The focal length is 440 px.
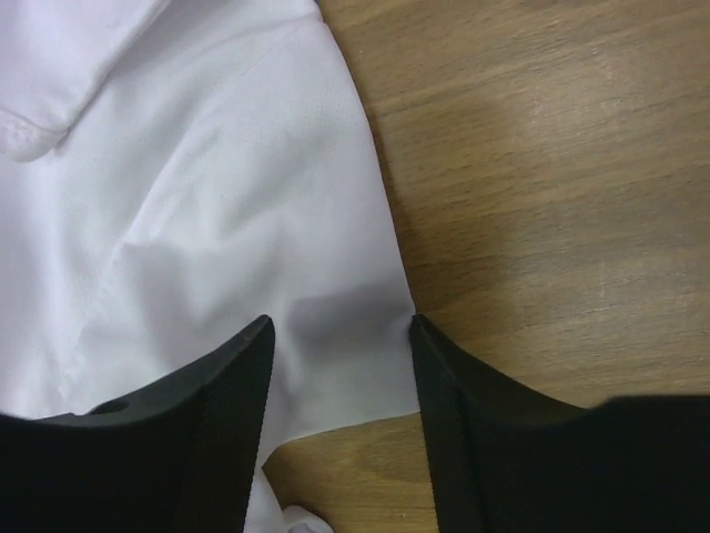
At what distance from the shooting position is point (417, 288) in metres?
0.148

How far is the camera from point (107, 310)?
18.2 cm

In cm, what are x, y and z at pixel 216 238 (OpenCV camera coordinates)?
(-5.2, -1.1, 16.1)

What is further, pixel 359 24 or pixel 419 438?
pixel 419 438

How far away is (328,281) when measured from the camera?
0.155m

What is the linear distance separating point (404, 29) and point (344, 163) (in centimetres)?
4.4

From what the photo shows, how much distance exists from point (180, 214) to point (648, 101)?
0.510 ft

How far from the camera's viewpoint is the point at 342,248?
15.1 centimetres

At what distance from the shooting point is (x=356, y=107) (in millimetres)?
138

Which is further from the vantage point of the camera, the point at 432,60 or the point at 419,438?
the point at 419,438

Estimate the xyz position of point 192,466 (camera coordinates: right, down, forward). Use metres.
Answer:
(-0.030, 0.036, 0.078)

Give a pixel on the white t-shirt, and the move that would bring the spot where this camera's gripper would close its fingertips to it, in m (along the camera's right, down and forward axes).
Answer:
(201, 200), offset (-0.051, -0.045, 0.010)

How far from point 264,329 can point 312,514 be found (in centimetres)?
10.1

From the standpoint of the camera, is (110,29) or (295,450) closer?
(110,29)

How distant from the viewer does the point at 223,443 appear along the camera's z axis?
0.095 meters

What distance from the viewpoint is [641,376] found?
13.8 cm

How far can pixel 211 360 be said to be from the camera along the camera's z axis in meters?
0.104

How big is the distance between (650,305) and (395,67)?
0.107 m
